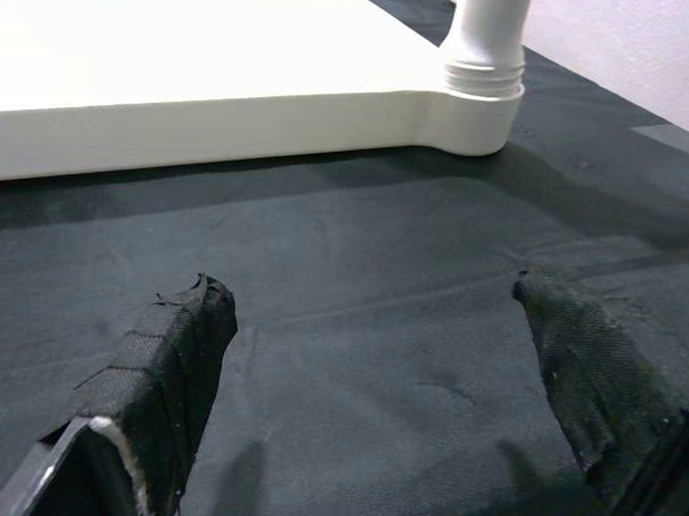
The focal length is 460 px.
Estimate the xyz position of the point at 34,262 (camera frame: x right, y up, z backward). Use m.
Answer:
(-0.144, -0.002, -0.208)

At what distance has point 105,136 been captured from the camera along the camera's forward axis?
24.2 centimetres

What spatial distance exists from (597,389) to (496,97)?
24.5cm

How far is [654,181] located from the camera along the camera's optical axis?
11.81 inches

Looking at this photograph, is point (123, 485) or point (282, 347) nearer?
point (123, 485)

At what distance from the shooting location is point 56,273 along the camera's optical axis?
203mm

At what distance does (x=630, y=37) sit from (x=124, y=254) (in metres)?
0.546

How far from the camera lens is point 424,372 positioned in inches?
6.70

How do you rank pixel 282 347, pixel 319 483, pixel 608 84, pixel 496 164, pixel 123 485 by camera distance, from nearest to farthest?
pixel 123 485, pixel 319 483, pixel 282 347, pixel 496 164, pixel 608 84

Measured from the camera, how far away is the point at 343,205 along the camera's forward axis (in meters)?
0.256

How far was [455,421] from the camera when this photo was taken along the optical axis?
15.5 cm

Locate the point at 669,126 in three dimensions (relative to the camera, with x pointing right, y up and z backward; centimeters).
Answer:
(27.9, 11.3, -38.3)

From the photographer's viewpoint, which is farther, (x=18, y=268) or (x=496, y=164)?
(x=496, y=164)

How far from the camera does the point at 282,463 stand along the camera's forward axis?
0.141 metres

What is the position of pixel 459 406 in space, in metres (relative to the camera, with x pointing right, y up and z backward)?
(0.041, -0.053, -0.160)

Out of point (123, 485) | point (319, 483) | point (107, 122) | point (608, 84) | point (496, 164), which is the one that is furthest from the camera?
point (608, 84)

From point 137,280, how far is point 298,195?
10.0cm

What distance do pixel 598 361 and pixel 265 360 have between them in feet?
0.398

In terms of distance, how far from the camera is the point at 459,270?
0.217 meters

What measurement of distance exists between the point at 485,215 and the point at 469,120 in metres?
0.072

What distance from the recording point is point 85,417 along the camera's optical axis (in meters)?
0.060

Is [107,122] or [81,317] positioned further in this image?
[107,122]

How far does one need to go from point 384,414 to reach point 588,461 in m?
0.086
